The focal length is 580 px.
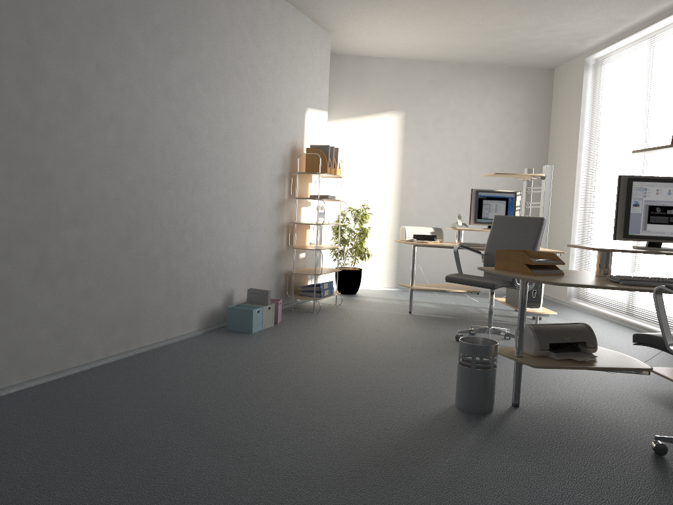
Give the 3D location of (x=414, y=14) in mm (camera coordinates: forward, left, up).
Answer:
(5770, -771, 2359)

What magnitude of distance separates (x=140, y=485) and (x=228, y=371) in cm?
151

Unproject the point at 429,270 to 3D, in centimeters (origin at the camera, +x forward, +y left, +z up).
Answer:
(773, -123, -24)

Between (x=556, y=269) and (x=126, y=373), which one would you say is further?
(x=126, y=373)

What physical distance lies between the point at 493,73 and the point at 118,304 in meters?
5.79

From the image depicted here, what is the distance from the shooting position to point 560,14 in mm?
5579

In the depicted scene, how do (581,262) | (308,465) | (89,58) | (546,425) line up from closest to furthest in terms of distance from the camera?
1. (308,465)
2. (546,425)
3. (89,58)
4. (581,262)

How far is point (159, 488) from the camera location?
212cm

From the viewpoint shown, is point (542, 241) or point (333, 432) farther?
point (542, 241)

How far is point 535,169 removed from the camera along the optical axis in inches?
305

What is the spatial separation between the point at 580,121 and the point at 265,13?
13.0 ft

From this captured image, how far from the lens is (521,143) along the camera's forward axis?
769 cm

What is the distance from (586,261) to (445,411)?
441cm

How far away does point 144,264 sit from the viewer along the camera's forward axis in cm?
399

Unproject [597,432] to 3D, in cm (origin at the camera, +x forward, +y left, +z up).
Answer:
(288, -129, -89)

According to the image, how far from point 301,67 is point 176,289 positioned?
2843 mm

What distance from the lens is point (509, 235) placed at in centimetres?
493

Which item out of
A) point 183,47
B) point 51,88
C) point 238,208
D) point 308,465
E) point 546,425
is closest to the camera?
point 308,465

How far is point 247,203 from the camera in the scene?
5.18 metres

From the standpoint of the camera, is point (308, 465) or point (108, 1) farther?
point (108, 1)

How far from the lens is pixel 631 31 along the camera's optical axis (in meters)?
5.92

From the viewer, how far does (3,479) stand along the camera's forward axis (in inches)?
83.9

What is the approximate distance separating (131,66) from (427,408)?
110 inches
